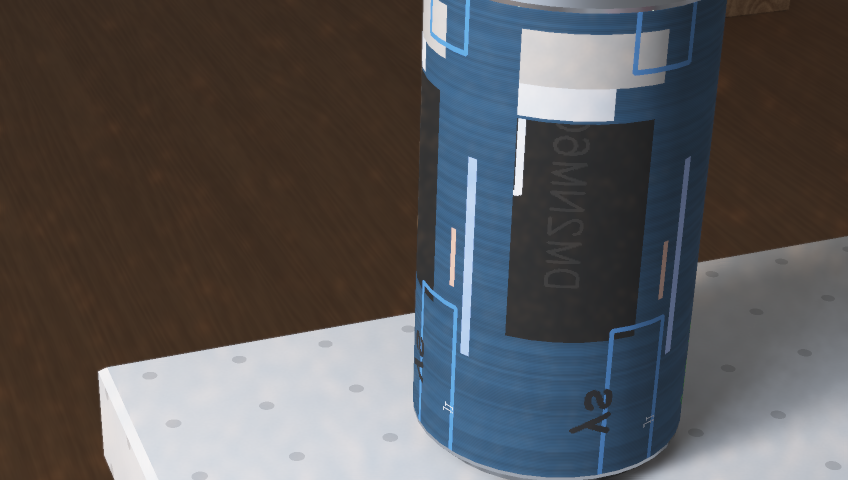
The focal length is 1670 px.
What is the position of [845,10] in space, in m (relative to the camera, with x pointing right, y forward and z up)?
(0.783, 3.100, 0.426)

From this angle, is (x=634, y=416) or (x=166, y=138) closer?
(x=634, y=416)

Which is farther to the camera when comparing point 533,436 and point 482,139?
point 533,436

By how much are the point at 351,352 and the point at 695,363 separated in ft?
0.30

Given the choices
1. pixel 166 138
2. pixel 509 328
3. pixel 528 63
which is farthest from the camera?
pixel 166 138

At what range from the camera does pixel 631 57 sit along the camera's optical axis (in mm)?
340

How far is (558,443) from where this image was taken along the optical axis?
38.0cm

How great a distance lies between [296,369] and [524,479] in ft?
0.25

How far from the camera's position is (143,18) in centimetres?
295.9

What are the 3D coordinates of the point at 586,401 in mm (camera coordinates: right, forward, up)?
(37, 376, -36)

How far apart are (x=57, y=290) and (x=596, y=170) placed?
1.78 meters

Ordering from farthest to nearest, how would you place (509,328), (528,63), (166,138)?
(166,138), (509,328), (528,63)

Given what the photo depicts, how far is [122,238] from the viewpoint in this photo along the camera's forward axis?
86.22 inches

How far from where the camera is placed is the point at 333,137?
250.7 centimetres

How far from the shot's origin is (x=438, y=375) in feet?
1.28

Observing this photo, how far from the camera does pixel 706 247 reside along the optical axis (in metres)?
2.21

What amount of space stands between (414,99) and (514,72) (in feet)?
7.60

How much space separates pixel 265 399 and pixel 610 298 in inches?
4.01

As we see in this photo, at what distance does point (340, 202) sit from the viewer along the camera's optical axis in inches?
90.75

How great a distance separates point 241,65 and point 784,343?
2.37 meters

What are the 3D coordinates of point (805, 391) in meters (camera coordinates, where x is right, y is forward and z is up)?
(0.098, 0.431, -0.039)

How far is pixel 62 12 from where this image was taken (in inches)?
117.19
